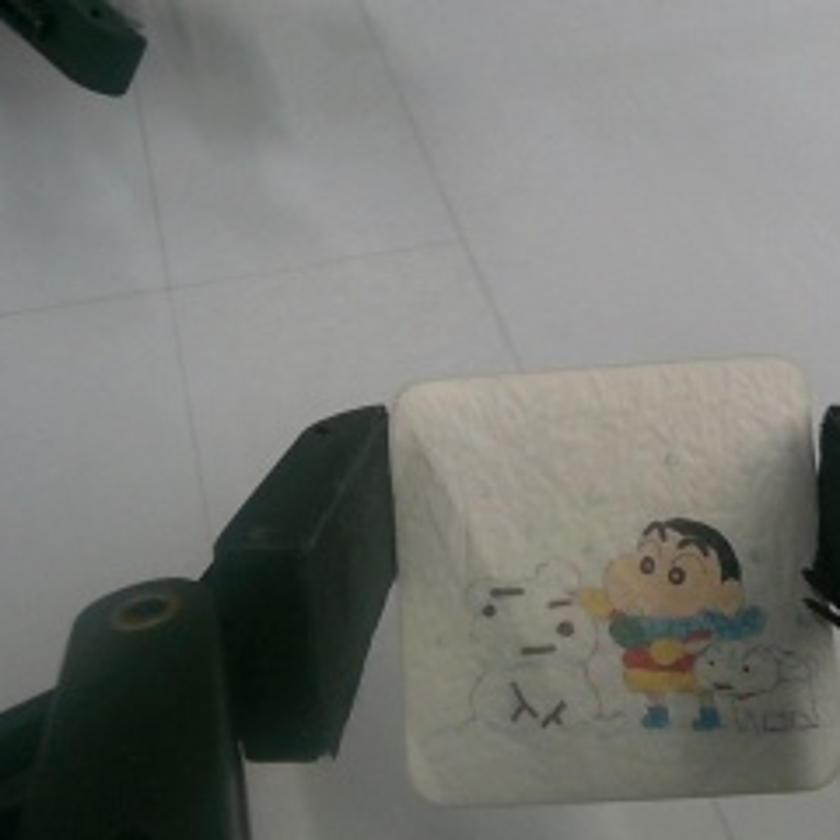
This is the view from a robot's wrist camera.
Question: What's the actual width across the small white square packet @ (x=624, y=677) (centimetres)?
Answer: 4.6 centimetres.

